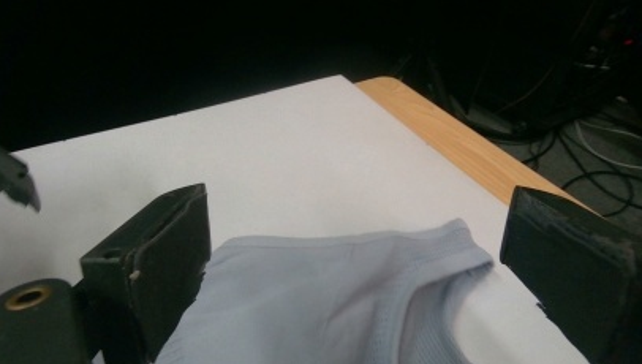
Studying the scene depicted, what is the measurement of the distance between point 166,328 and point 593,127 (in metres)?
2.026

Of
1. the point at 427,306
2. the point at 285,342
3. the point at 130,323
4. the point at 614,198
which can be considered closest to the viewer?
the point at 130,323

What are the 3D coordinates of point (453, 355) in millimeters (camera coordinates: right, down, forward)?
(83, 109, 215)

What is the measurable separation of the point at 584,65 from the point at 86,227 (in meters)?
1.800

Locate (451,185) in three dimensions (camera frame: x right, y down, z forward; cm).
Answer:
(13.5, 0.4, 35.5)

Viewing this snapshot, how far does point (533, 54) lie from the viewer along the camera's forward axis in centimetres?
130.9

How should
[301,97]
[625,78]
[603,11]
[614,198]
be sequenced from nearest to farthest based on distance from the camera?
[301,97]
[603,11]
[614,198]
[625,78]

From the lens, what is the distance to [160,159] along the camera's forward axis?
37.0 centimetres

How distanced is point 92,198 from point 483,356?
0.355m

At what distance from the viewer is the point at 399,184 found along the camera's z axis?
0.355 metres

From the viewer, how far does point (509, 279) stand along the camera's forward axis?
0.897 ft

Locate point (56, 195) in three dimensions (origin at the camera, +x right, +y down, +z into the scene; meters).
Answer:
(-0.253, 0.013, 0.324)

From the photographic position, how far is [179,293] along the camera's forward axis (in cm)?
7.6

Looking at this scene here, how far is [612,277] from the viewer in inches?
2.41

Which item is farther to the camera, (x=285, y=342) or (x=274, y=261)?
(x=274, y=261)

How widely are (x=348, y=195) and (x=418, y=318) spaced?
0.142m

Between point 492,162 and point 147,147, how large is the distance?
0.402 m

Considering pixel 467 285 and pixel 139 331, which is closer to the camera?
pixel 139 331

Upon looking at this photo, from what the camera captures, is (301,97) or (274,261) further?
(301,97)

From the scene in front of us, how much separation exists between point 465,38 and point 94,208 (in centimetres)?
160.8

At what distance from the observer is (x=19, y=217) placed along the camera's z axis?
0.995 feet

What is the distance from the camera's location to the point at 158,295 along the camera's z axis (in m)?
0.068

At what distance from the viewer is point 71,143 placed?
1.250 ft
